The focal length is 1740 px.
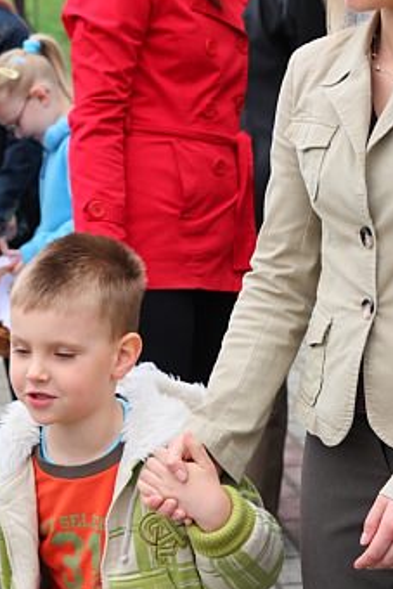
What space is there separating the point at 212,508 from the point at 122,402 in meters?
0.36

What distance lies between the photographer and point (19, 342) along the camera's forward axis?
3027 millimetres

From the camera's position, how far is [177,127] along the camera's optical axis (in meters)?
4.43

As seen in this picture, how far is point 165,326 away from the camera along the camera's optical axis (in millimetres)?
4498

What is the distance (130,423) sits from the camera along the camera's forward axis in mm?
3103

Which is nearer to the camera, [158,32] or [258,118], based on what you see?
[158,32]

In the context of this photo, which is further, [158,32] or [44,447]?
[158,32]

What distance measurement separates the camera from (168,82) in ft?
14.5

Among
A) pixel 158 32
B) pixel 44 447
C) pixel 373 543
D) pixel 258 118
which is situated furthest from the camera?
pixel 258 118

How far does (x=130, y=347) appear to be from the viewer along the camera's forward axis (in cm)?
310

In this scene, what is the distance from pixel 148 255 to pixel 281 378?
1392 mm

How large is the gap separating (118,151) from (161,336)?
19.9 inches

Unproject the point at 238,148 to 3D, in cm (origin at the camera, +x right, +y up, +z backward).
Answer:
(11, 39, -460)

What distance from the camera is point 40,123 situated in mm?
5424

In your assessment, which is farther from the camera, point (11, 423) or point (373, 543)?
point (11, 423)

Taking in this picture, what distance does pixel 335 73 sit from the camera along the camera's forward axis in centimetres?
290

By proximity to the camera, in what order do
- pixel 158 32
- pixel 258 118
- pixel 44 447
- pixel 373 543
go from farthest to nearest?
pixel 258 118
pixel 158 32
pixel 44 447
pixel 373 543

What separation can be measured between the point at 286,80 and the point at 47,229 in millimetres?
2278

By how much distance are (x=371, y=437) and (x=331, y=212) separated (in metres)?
0.37

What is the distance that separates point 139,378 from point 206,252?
4.28 ft

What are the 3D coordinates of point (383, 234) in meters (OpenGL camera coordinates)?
(0.29, 0.09, -2.76)

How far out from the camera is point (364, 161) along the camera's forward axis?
2772mm

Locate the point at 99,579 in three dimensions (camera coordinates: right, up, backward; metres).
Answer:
(-0.17, -0.50, -3.06)
